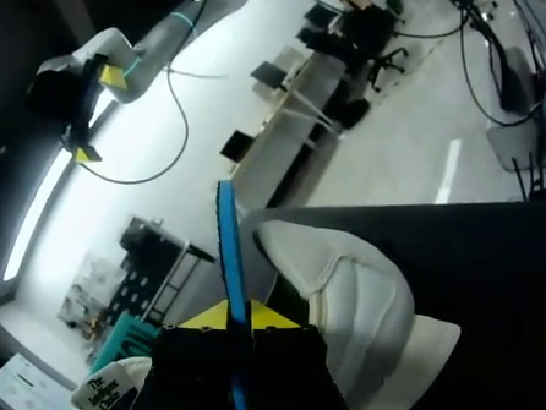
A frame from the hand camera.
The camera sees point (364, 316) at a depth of 10 cm.
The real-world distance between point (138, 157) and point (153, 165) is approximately 22 cm.
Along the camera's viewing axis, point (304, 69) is 281 cm out.
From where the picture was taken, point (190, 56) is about 291 cm away.
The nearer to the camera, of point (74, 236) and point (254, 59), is point (74, 236).
